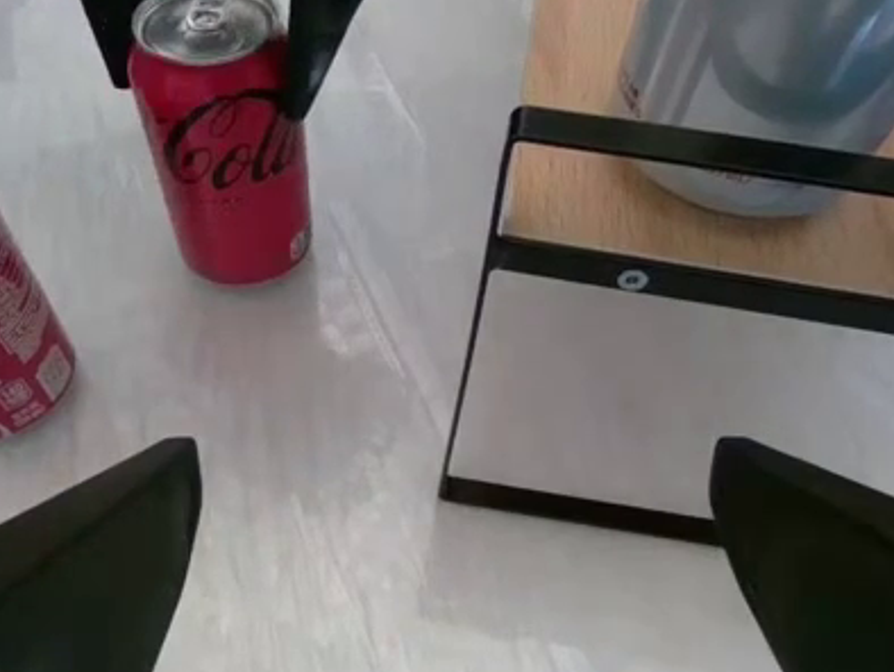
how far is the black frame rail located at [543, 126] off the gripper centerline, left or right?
That's 2.0 cm right.

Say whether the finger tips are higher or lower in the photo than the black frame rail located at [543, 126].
In the photo, the finger tips appear lower than the black frame rail located at [543, 126].

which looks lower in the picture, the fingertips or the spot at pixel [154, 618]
In the picture, the spot at pixel [154, 618] appears lower than the fingertips.

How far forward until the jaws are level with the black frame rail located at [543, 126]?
Still 6.5 cm.

